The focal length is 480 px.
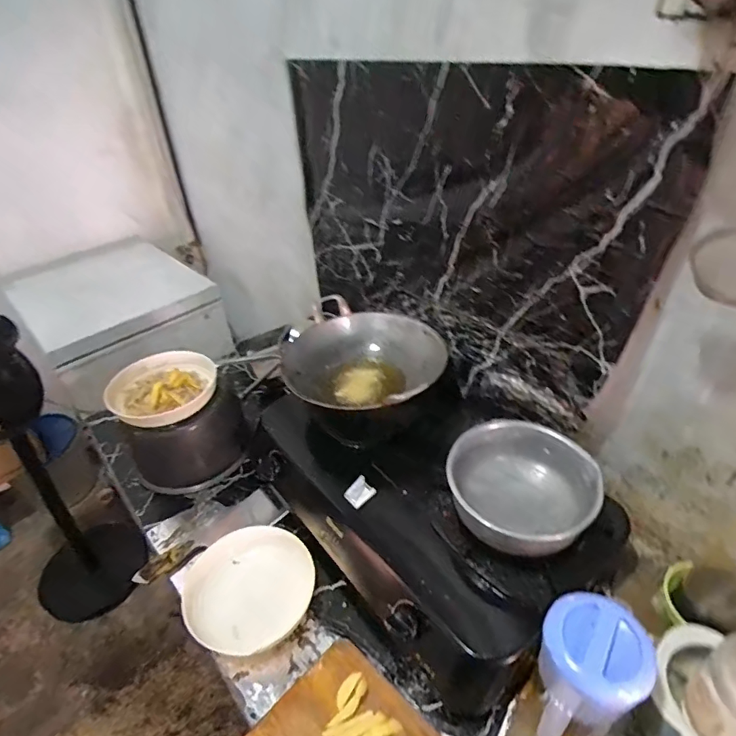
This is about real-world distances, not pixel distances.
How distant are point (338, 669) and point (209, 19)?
139.2cm

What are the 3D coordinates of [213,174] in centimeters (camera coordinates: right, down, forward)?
(-46.2, -58.0, 144.4)

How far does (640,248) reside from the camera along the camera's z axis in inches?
22.28

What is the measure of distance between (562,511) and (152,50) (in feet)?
4.779

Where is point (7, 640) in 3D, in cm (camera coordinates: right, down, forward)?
(-101.2, 76.5, 135.0)

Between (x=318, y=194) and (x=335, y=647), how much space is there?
82.7 cm

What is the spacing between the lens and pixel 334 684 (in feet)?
2.032

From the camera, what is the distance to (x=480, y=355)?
33.17 inches

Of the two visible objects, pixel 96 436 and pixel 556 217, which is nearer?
pixel 556 217

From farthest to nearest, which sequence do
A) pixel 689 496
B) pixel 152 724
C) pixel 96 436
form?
pixel 152 724
pixel 96 436
pixel 689 496

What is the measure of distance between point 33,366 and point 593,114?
1.151 meters

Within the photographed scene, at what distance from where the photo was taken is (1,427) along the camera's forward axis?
1.180 metres

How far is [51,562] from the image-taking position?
152.7 cm

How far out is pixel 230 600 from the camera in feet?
2.337

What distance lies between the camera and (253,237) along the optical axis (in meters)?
1.500

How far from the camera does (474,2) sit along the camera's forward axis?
586mm

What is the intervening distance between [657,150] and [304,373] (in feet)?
1.915

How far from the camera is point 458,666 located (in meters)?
0.600

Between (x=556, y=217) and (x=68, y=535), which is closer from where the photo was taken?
(x=556, y=217)

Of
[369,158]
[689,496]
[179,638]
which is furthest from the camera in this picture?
[179,638]

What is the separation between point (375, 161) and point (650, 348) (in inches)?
21.43

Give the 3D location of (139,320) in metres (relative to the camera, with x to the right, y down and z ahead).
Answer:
(-0.580, -0.119, 1.221)

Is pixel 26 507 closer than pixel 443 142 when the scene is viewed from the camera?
No
